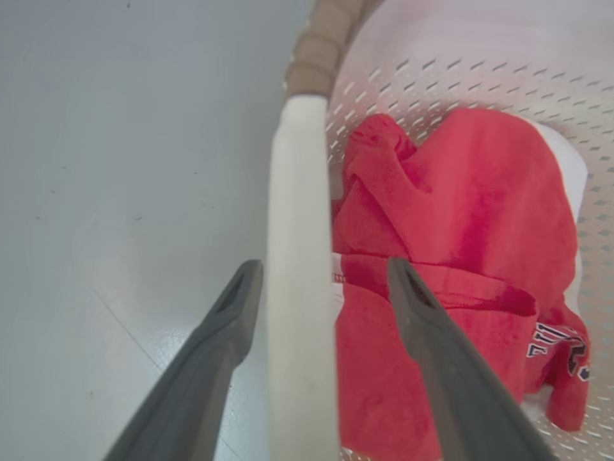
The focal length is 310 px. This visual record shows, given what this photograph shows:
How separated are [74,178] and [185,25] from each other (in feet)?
0.409

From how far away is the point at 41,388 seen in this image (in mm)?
189

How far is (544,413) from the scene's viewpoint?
182 mm

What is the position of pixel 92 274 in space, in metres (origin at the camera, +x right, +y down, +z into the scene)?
(-0.132, 0.027, 0.197)

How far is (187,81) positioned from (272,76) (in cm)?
5.7

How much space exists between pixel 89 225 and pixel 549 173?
0.868ft

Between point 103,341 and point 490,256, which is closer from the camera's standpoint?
point 490,256

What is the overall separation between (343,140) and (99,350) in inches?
7.56

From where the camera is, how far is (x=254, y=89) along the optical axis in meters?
0.215

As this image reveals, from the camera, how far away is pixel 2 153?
0.621 ft

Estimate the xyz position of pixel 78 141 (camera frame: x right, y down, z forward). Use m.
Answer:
(-0.143, -0.055, 0.197)

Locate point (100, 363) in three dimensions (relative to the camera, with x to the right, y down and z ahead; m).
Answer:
(-0.126, 0.082, 0.195)

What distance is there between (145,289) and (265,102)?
0.482 feet

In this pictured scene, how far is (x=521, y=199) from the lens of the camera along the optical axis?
142 millimetres

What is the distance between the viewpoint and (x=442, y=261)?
0.455ft

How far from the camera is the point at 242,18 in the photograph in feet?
0.708

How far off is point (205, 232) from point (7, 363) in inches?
5.35

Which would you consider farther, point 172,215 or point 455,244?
point 172,215

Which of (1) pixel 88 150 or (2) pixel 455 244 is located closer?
(2) pixel 455 244

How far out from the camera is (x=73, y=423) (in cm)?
19.1

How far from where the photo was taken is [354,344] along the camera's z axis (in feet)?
0.441
